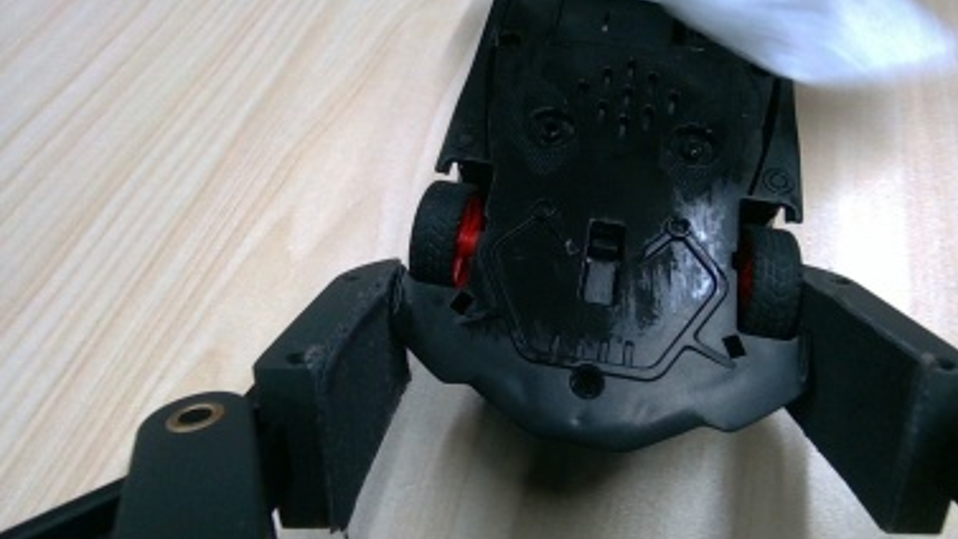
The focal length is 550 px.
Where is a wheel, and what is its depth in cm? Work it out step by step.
Location: (445, 227)
Edges: (433, 284), (458, 185)
Apparent span = √((458 - 433)² + (284 - 185)²) = 102 px
Physical span ≈ 1.6 cm
Distance = focal length × physical span / apparent span = 550 × 1.6 / 102 = 8.6 cm
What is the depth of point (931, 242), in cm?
12.2
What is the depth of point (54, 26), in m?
0.209
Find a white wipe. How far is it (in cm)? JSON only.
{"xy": [806, 11], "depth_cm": 9.1}
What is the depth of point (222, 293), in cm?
13.8
